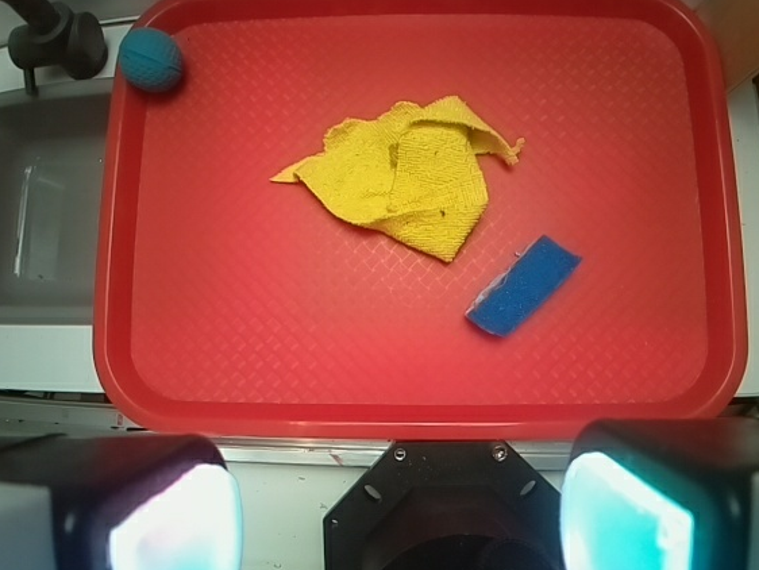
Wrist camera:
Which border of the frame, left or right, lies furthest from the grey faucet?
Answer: right
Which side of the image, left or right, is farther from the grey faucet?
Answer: right
